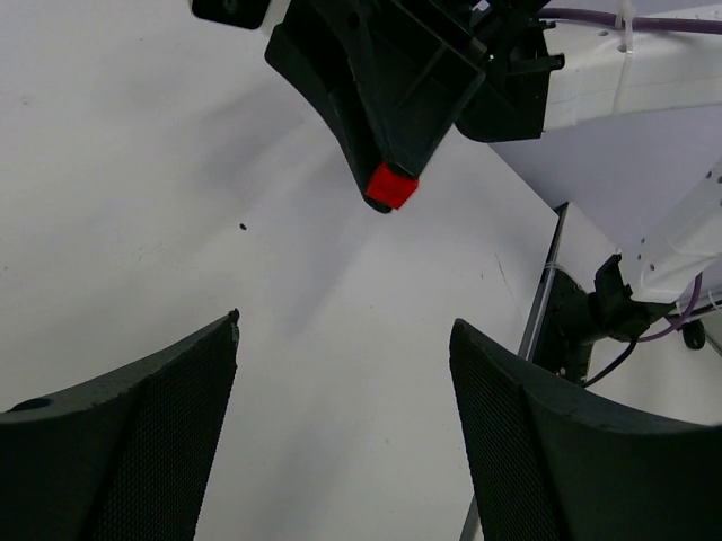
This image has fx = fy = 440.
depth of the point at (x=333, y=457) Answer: 0.382 m.
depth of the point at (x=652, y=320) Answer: 0.509 m.
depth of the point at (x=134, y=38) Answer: 0.467 m.
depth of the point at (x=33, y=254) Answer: 0.329 m.
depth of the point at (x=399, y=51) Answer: 0.211 m.
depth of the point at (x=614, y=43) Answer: 0.285 m.
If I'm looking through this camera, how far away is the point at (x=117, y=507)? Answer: 0.078 m.
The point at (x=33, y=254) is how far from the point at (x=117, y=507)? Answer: 0.327 m.
